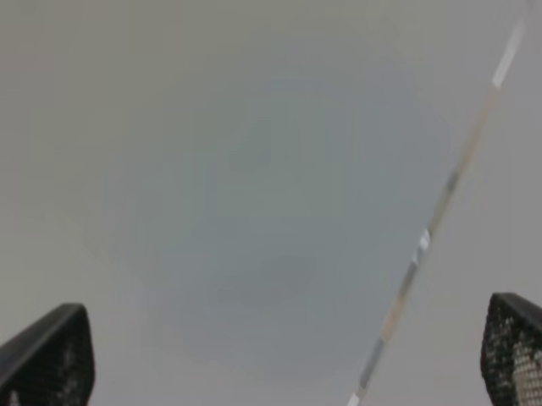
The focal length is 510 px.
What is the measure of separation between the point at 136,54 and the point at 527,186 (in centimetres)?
26.7

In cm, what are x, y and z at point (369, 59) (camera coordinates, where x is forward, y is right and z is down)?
(31.1, 5.8, -8.6)

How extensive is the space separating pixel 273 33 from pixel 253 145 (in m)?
0.064

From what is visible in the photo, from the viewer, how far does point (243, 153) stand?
1.000ft

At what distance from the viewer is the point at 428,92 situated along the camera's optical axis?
0.324 meters

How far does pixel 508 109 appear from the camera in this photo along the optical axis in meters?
0.339

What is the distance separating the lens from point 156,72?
0.284 m

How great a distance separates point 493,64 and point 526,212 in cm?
10.5

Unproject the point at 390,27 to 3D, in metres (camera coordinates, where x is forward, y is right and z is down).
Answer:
(0.309, 0.070, -0.105)

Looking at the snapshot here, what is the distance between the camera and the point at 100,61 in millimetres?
277

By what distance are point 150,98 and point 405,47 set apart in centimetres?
15.5

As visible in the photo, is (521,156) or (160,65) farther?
(521,156)

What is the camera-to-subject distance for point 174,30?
28.2cm

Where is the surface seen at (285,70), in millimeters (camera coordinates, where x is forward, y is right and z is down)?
(300, 8, -77)

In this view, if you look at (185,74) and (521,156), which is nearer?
(185,74)

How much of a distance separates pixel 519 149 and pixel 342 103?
0.130m

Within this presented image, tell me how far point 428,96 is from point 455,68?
2.4 cm

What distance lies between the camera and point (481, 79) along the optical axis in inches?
12.98

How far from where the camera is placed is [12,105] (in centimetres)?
27.3

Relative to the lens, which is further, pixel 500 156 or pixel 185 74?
pixel 500 156

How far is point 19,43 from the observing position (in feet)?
0.879
